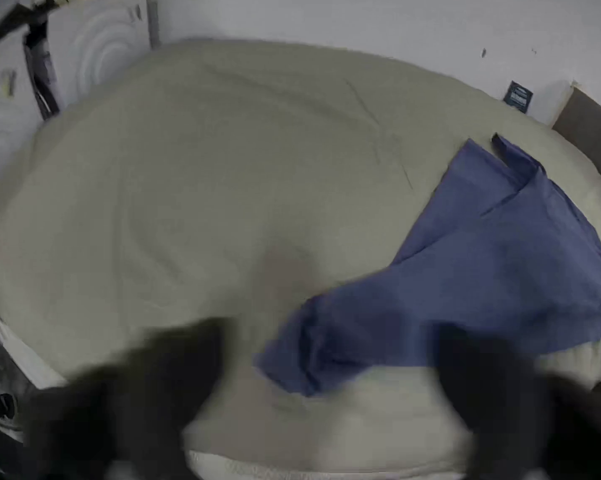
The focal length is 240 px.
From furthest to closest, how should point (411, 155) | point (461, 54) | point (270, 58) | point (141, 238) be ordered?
1. point (461, 54)
2. point (270, 58)
3. point (411, 155)
4. point (141, 238)

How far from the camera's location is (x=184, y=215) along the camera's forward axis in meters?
0.21

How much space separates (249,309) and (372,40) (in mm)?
1092

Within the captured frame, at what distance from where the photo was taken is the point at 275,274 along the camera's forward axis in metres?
0.18

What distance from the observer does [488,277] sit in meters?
0.17

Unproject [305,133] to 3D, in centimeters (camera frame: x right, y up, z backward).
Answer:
(0.4, 13.7, -28.9)

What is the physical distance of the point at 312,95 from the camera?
361 millimetres

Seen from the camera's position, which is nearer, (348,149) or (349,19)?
(348,149)

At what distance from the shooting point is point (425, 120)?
0.36m

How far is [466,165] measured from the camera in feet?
0.91

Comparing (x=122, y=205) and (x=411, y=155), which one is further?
(x=411, y=155)

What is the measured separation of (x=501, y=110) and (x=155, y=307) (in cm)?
109.1

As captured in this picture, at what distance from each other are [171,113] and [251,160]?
0.20 metres

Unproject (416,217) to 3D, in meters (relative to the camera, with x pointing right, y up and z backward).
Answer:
(0.118, 0.022, -0.223)

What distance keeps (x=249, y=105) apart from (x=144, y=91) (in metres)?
0.28

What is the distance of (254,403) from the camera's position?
0.435ft

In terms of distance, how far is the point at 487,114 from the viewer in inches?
18.90

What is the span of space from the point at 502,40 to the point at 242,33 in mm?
1198

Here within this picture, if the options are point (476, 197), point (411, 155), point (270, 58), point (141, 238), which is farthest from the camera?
point (270, 58)

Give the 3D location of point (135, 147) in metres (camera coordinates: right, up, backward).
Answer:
(-0.228, 0.117, -0.259)

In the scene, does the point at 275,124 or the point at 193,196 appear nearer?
the point at 193,196

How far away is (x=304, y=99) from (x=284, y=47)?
0.49 metres

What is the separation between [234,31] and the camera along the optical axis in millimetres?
771
